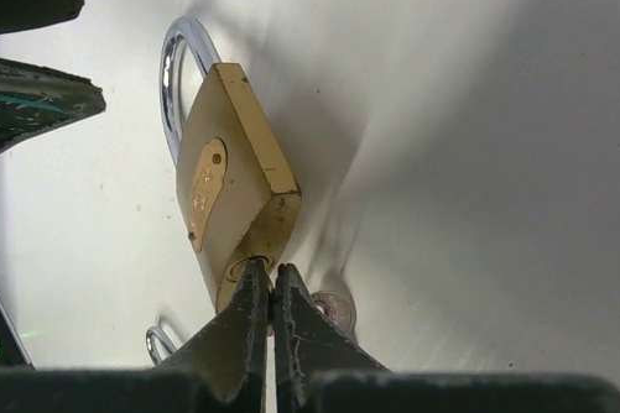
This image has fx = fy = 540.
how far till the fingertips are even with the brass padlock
0.018 m.
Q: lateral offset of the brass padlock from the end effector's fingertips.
0.010 m left.
